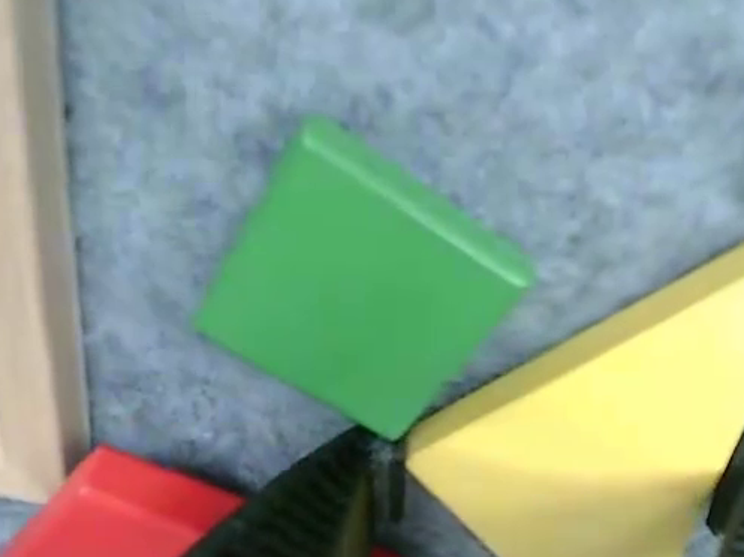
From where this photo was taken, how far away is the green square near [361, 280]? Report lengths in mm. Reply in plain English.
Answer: The estimated depth of the green square near [361, 280] from the camera is 88 millimeters.
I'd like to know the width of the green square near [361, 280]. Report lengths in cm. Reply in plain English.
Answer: To grasp the green square near [361, 280], the gripper must open about 3.4 centimeters.
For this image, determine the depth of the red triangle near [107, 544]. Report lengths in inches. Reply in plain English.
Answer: The z-distance from the camera to the red triangle near [107, 544] is 4.1 inches.
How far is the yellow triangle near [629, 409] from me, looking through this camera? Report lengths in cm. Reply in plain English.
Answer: The distance from the camera to the yellow triangle near [629, 409] is 9.8 centimeters.
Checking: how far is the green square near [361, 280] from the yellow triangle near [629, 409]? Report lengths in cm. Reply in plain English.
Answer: distance from the green square near [361, 280] to the yellow triangle near [629, 409] is roughly 4.3 centimeters
